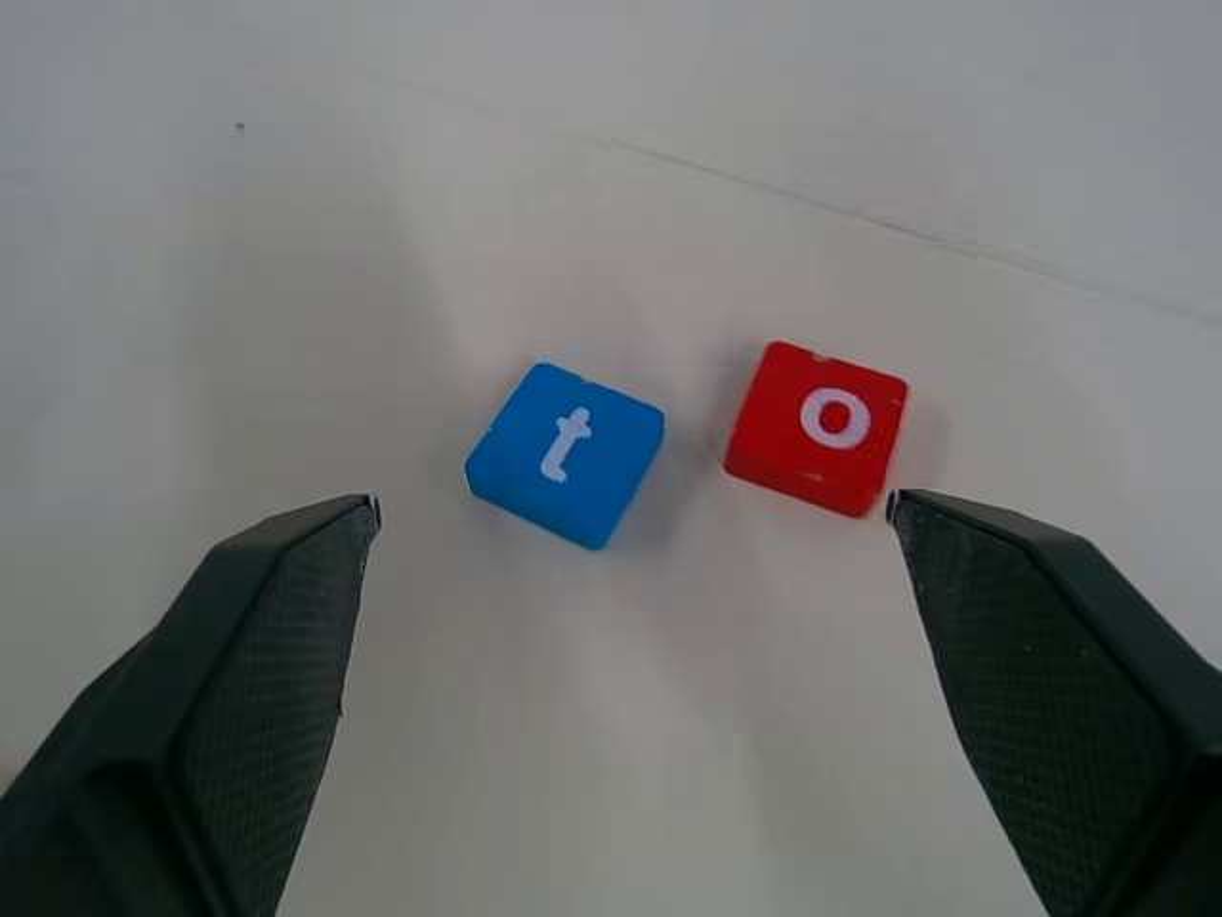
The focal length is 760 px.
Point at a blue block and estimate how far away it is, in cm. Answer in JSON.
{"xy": [562, 459], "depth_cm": 14.4}
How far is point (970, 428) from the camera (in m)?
0.157
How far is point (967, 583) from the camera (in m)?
0.085
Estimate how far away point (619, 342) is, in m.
0.169
